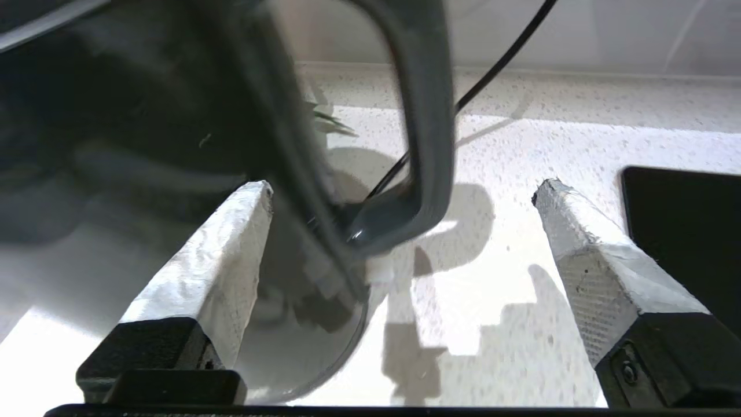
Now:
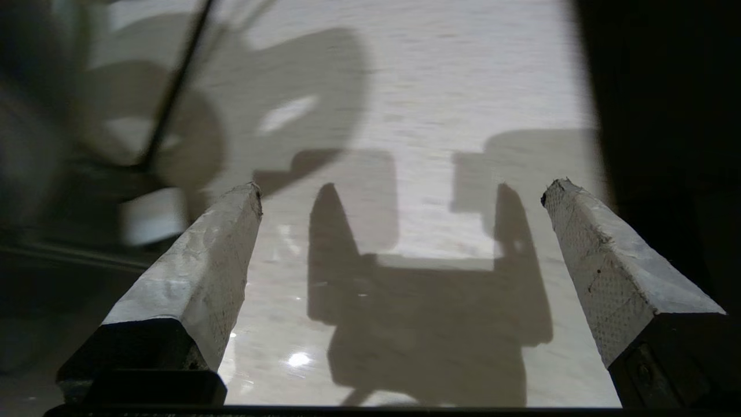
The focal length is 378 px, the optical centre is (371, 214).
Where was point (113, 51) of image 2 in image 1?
[330, 165]
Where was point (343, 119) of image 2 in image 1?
[480, 246]
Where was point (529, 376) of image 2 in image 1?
out of view
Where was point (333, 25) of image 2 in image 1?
[479, 185]
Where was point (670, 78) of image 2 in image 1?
[699, 273]
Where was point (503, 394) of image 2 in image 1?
out of view
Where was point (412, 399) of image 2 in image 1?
out of view
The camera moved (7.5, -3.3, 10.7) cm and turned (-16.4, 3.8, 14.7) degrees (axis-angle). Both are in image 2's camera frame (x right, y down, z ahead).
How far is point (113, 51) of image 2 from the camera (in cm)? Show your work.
Match in image 1: (330, 165)
Lens distortion: small
Corrected for the turn = (330, 165) rotated by (16.4, -3.8, -14.7) degrees = (273, 65)
Disparity in x = 273 − 113 = 160 px
Pixels from centre = 273 − 371 = -98 px
Depth = (focal length × move right − pixels from centre × move ahead) ÷ disparity = (378 × 7.5 − (-98) × 10.7) ÷ 160 = (2835 − (-1048.6)) ÷ 160 = 3883.6 ÷ 160 = 24.3 cm
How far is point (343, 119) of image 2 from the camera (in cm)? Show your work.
Match in image 1: (480, 246)
Lens distortion: small
Corrected for the turn = (480, 246) rotated by (16.4, -3.8, -14.7) degrees = (447, 112)
Disparity in x = 447 − 343 = 104 px
Pixels from centre = 447 − 371 = 76 px
Depth = (focal length × move right − pixels from centre × move ahead) ÷ disparity = (378 × 7.5 − 76 × 10.7) ÷ 104 = (2835 − 813.2) ÷ 104 = 2021.8 ÷ 104 = 19.4 cm
